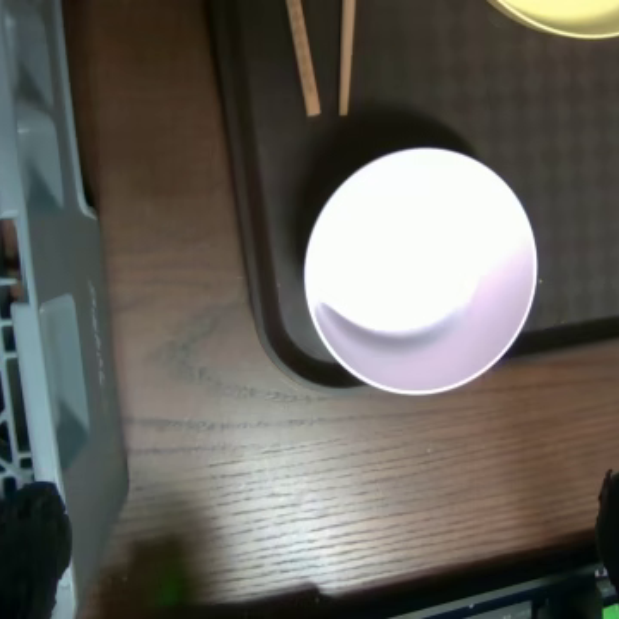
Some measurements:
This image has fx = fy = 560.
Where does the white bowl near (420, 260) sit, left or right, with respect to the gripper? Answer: Right
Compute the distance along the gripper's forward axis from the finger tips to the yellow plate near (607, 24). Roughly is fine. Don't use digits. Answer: Twenty-eight centimetres
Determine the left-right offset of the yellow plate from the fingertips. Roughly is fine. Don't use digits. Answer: Sixteen centimetres to the right
